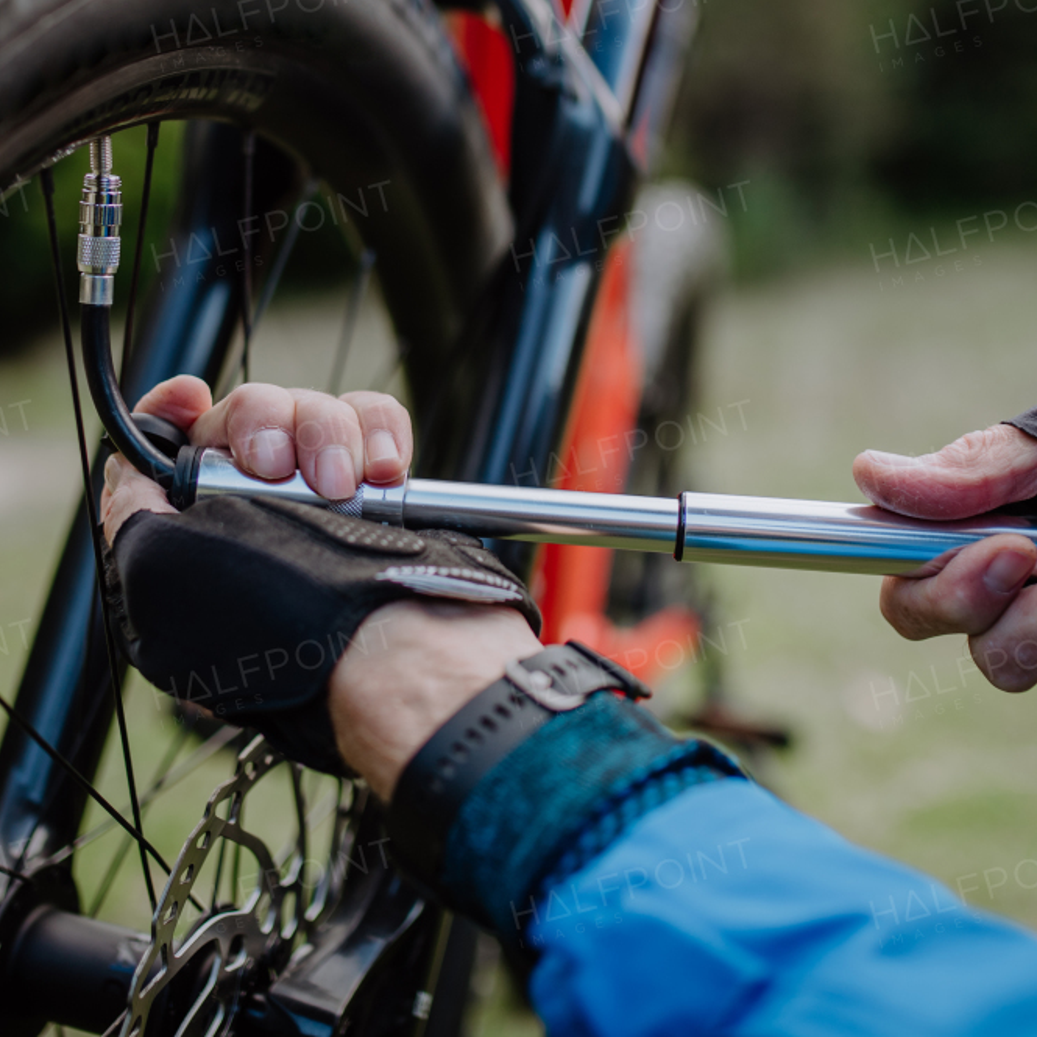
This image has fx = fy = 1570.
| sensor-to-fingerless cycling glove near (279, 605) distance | 45 centimetres. |
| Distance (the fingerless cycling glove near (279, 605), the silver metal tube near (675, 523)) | 13 centimetres. |
